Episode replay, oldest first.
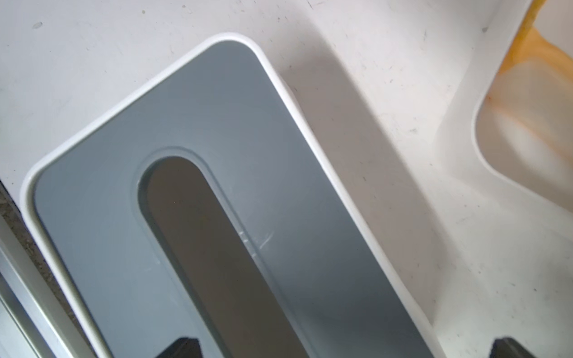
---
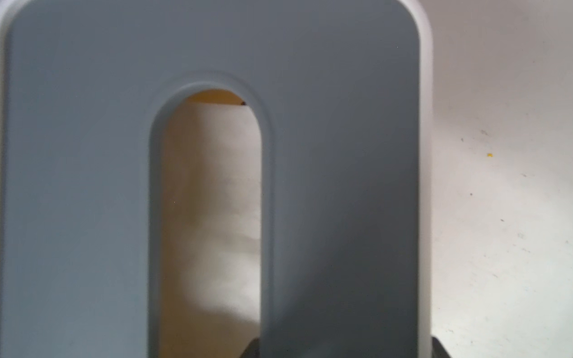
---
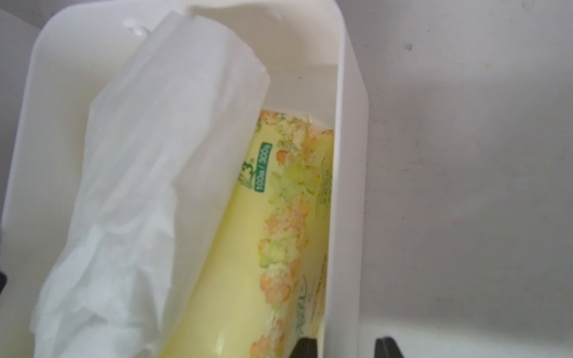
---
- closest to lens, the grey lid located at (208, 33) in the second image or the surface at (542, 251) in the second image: the grey lid located at (208, 33) in the second image
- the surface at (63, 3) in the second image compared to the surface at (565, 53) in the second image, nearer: the surface at (63, 3) in the second image
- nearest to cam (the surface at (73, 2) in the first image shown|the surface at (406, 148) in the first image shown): the surface at (406, 148) in the first image shown
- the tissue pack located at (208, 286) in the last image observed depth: 105 mm
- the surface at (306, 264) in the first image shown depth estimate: 119 mm
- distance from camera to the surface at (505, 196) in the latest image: 117 mm
